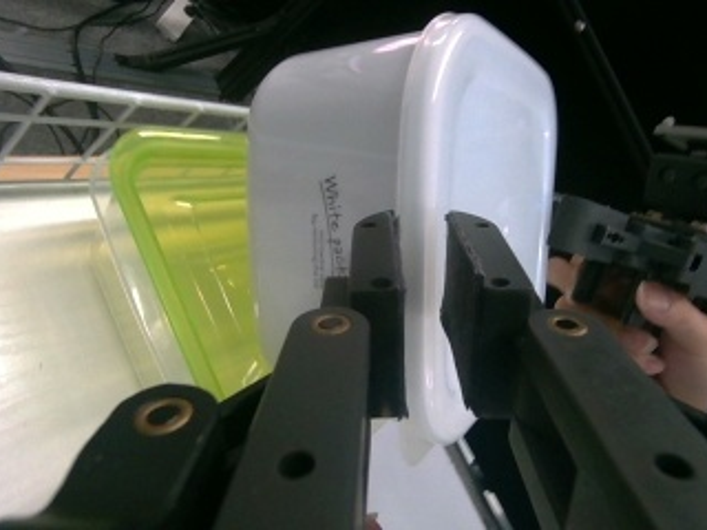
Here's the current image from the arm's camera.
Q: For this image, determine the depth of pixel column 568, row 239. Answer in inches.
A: 8
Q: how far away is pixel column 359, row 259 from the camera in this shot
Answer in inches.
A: 4
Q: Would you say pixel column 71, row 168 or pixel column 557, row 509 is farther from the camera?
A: pixel column 71, row 168
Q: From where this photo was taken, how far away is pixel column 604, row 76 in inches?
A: 45
